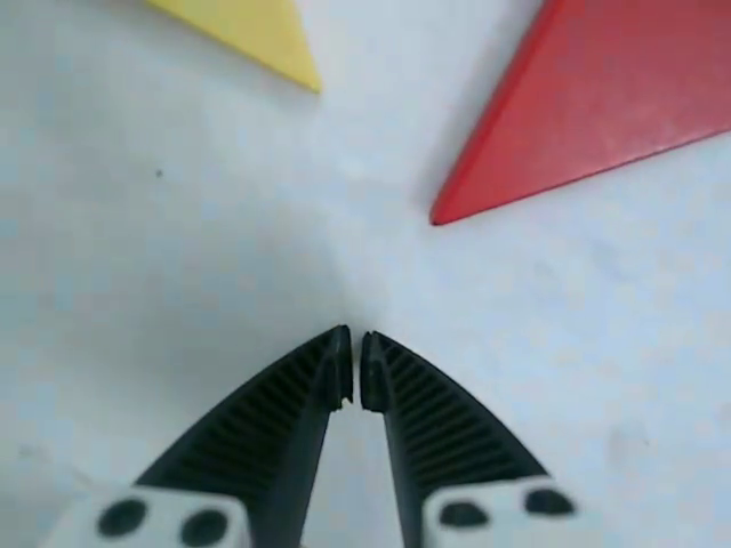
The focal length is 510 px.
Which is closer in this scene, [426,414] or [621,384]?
[426,414]

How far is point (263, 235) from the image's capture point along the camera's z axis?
114mm

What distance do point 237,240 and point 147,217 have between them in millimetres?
19

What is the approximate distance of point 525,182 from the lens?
0.101 metres

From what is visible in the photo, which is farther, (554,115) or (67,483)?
(67,483)

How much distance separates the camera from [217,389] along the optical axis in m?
0.128

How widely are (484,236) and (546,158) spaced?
2.2 centimetres

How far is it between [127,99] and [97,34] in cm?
1.3

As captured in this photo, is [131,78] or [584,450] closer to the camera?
[131,78]

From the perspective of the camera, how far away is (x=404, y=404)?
0.100 m

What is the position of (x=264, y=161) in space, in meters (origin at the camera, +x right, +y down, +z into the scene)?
(-0.024, -0.024, 0.108)

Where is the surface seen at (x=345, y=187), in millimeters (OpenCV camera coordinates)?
(-7, -19, 110)

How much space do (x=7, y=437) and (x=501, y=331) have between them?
0.129m

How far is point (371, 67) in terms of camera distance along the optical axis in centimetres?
10.2

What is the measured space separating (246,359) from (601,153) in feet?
0.297

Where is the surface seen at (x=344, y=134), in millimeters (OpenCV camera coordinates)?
(-7, -29, 106)

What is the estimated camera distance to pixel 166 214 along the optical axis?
0.367 feet

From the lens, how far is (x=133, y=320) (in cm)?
12.1

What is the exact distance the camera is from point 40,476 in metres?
0.137

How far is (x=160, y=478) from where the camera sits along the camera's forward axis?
0.267 ft

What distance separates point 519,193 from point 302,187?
0.045 metres
